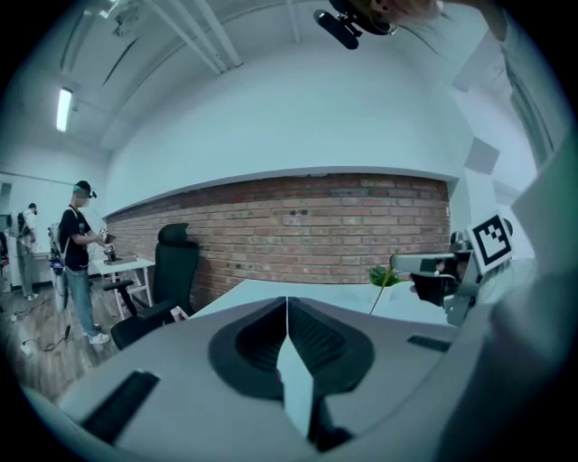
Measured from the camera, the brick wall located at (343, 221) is 77cm away.
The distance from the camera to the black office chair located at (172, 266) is 79cm.
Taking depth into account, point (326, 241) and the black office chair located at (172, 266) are 107cm apart.
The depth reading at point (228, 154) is 79cm.
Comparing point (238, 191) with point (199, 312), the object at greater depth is point (238, 191).
